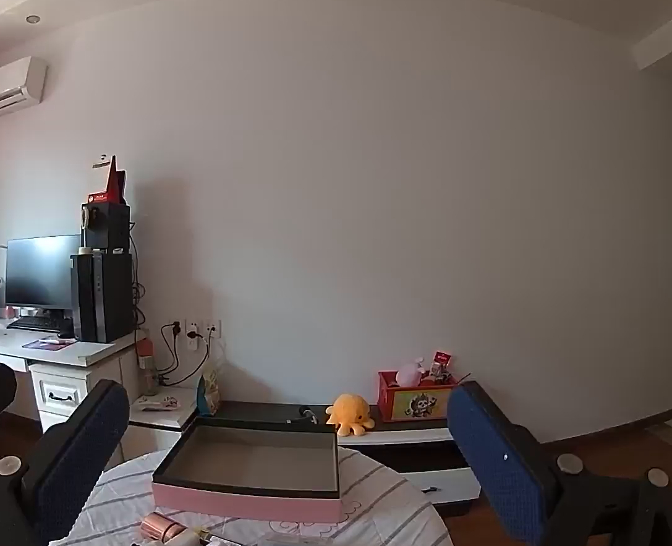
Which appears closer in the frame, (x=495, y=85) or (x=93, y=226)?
(x=93, y=226)

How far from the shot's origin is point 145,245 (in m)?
1.651

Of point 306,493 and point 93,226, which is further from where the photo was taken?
point 93,226

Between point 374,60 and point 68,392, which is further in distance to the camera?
point 374,60

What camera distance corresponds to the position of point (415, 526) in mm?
453

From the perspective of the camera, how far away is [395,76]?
170.4 cm

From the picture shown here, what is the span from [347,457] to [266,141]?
1.436 m

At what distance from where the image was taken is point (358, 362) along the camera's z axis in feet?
5.641

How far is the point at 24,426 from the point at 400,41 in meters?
3.112

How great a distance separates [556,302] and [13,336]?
267.3 centimetres

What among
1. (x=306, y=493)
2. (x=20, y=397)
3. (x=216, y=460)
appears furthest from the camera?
(x=20, y=397)

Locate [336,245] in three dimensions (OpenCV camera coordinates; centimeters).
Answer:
(0.1, -12.4, 170.4)

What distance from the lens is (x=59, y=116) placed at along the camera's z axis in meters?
1.609

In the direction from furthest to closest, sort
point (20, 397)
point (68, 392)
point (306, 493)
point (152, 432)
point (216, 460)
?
point (20, 397) > point (152, 432) > point (68, 392) > point (216, 460) > point (306, 493)

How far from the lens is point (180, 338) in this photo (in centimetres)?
164.7

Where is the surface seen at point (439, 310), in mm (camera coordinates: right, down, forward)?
(486, 171, 1737)

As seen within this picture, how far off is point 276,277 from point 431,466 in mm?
1053

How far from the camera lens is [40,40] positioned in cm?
157.6

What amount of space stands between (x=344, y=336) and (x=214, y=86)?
1361 mm

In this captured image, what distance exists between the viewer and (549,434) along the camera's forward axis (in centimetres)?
179.6

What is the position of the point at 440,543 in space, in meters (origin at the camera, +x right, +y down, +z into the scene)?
(0.158, 0.367, 0.415)

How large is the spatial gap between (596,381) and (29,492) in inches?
96.62

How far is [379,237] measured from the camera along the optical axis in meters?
1.715
